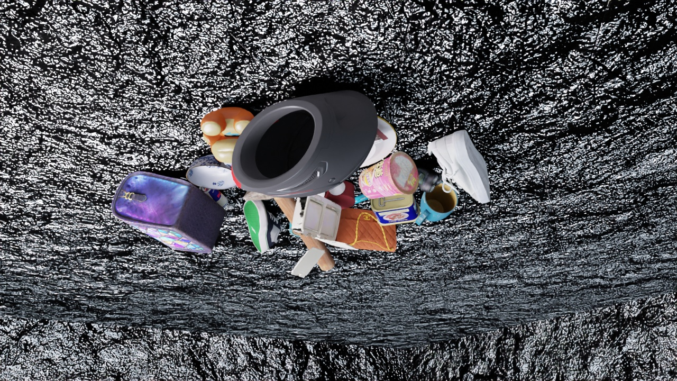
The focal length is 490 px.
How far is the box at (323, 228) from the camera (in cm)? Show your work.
Opposite edges: (303, 197), (303, 277)
True span across the view ≈ 18.1 cm
Span in the image = 277 - 197 = 80 px
Distance = focal length × true span / span in the image = 490 × 18.1 / 80 = 110.9 cm
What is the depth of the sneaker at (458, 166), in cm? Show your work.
Opposite edges: (450, 134), (485, 203)
True span across the view ≈ 17.1 cm
Span in the image = √((485 - 450)² + (203 - 134)²) = 77 px
Distance = focal length × true span / span in the image = 490 × 17.1 / 77 = 108.8 cm
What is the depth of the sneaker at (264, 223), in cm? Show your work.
Opposite edges: (249, 200), (265, 252)
True span across the view ≈ 14.7 cm
Span in the image = √((265 - 249)² + (252 - 200)²) = 54 px
Distance = focal length × true span / span in the image = 490 × 14.7 / 54 = 133.4 cm
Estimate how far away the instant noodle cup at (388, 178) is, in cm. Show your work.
Opposite edges: (358, 177), (418, 177)
True span across the view ≈ 13.5 cm
Span in the image = 418 - 358 = 60 px
Distance = focal length × true span / span in the image = 490 × 13.5 / 60 = 110.2 cm
